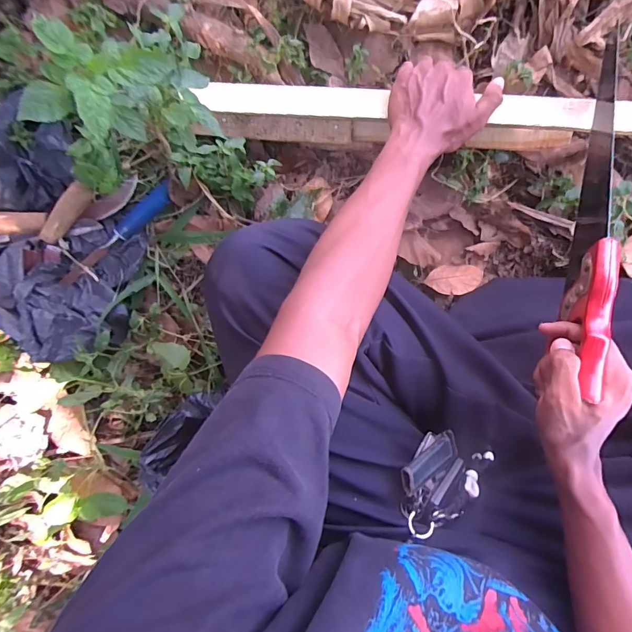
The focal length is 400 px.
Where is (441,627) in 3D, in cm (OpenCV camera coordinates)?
(9.1, 22.0, 28.4)

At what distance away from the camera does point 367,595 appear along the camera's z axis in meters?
0.252

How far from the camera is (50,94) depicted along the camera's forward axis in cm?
33.3

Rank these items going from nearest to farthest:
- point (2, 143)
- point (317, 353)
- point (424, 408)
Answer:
point (317, 353)
point (424, 408)
point (2, 143)

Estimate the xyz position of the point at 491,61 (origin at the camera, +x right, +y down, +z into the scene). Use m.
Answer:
(0.221, -0.319, 0.480)

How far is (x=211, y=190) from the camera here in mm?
531

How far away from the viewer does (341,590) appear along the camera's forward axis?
0.823ft

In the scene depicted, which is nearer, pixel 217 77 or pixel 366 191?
pixel 366 191

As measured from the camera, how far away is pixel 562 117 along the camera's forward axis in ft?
1.390

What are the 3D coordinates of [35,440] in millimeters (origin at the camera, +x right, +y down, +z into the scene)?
(-355, 159, 557)

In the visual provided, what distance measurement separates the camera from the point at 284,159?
1.799 feet

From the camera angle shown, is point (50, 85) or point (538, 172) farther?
point (538, 172)

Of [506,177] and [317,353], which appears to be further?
[506,177]

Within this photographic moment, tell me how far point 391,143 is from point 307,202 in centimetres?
15.0

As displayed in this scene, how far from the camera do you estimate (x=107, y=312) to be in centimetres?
49.6

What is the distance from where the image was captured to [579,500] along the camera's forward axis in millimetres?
313

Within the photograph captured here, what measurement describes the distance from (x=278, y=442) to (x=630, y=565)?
302 millimetres

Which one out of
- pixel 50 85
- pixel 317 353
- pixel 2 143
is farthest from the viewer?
pixel 2 143

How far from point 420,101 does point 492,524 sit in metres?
0.441

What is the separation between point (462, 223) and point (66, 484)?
0.605 metres

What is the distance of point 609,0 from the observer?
1.459 ft

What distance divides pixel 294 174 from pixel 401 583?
1.516 feet

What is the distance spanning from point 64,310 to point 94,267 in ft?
0.224
